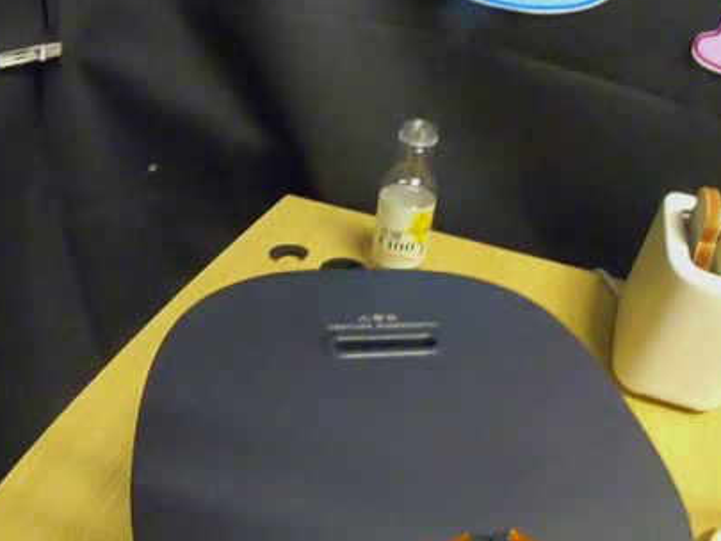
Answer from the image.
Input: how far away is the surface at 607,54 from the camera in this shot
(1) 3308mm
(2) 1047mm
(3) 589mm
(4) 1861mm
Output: 3
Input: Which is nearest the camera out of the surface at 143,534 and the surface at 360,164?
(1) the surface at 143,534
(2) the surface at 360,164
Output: 1
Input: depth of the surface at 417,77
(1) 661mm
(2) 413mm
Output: 1
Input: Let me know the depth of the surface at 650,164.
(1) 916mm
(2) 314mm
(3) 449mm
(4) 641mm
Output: 4
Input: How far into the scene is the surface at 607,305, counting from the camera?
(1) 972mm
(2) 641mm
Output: 2
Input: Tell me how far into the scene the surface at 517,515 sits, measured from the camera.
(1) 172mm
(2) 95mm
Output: 1
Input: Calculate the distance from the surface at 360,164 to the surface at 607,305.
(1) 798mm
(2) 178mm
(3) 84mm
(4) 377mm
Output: 4
